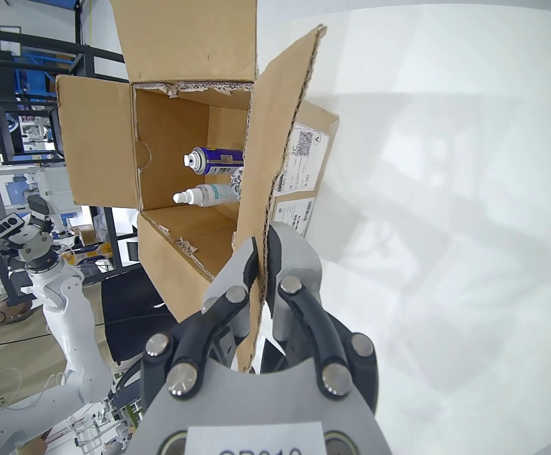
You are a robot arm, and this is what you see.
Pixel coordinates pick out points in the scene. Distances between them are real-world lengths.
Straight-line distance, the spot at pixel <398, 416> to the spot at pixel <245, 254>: 415 millimetres.
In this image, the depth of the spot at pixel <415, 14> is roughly 193 millimetres.
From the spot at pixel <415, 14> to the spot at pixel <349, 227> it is 257 millimetres.
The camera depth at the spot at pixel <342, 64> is 258 millimetres.
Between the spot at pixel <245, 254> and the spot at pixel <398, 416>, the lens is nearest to the spot at pixel <245, 254>.
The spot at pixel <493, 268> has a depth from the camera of 199 millimetres.
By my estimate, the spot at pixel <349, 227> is 303 millimetres from the camera.
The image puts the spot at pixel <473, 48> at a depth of 171 millimetres.
